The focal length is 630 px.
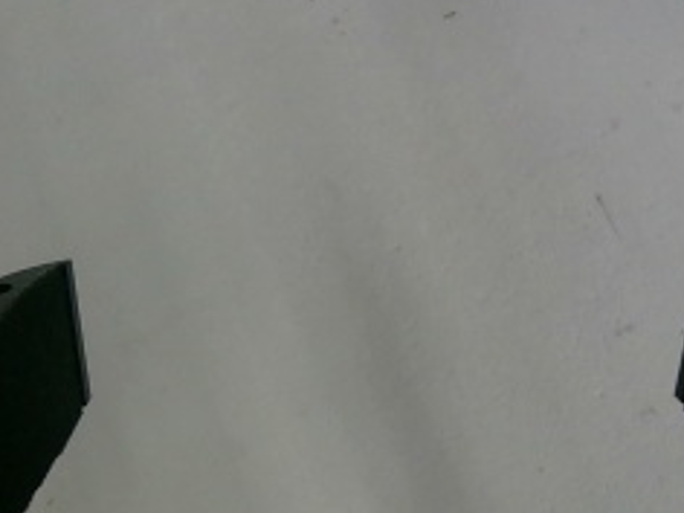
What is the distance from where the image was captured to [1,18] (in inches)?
9.41

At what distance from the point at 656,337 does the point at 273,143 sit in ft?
0.486

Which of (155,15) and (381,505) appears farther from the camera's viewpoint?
(155,15)

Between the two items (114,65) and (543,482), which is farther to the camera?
(114,65)

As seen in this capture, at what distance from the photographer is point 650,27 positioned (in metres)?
0.228

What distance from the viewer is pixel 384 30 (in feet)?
0.761

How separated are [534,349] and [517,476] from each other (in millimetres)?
43

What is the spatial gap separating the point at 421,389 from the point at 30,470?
0.503ft

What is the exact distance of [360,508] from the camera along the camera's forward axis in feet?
0.705

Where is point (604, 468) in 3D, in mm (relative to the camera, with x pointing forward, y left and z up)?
(213, -86, -70)

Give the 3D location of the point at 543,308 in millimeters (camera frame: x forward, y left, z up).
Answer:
(219, -69, -18)

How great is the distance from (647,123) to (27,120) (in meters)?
0.228

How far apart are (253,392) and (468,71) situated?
13.8 centimetres

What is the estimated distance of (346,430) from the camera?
218mm

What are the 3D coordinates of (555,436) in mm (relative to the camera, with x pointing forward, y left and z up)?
(215, -71, -60)

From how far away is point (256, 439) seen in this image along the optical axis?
0.219m

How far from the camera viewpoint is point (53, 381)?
89 millimetres

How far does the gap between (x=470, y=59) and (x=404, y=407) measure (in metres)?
0.126

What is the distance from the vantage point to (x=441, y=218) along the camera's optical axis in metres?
0.224

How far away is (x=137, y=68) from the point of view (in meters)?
0.234
